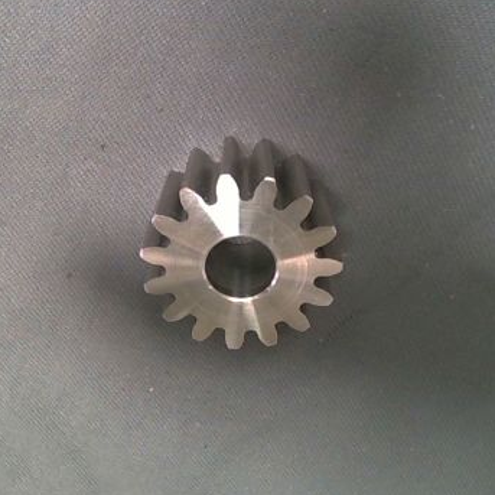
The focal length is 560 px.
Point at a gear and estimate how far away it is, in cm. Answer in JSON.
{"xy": [238, 196], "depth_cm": 10.9}
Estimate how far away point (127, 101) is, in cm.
12.8
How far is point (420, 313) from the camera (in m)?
0.146
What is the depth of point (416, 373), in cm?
15.4
